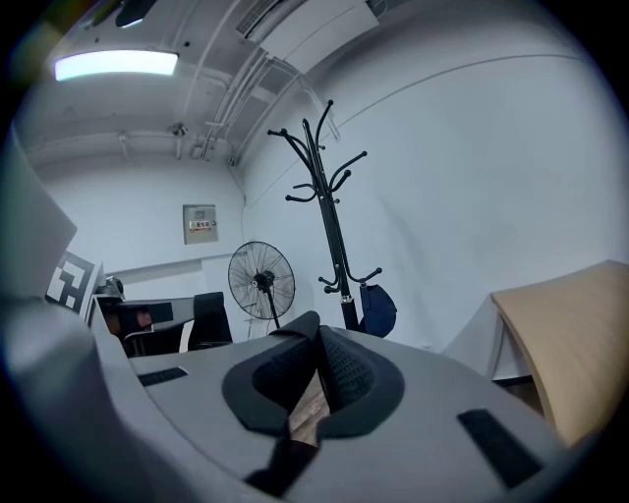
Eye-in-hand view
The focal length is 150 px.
Operator: Which one is closer up, the surface at x=389, y=129 or the backpack at x=379, y=309? Tell me briefly.
Robot: It's the backpack at x=379, y=309.
Operator: Which one is closer up, the rack at x=330, y=226 or the surface at x=335, y=144? Tell me briefly.
Robot: It's the rack at x=330, y=226.
Operator: Which one is closer up, the surface at x=332, y=226 or the surface at x=234, y=177? Tell me briefly.
Robot: It's the surface at x=332, y=226.
Operator: Which one is closer up, the surface at x=284, y=124 or the surface at x=435, y=195? Tell me briefly.
Robot: It's the surface at x=435, y=195.
Operator: Work out how far the surface at x=232, y=190 is from the camera's viewpoint. Tell me briefly.
Robot: Somewhere near 96.3 inches.
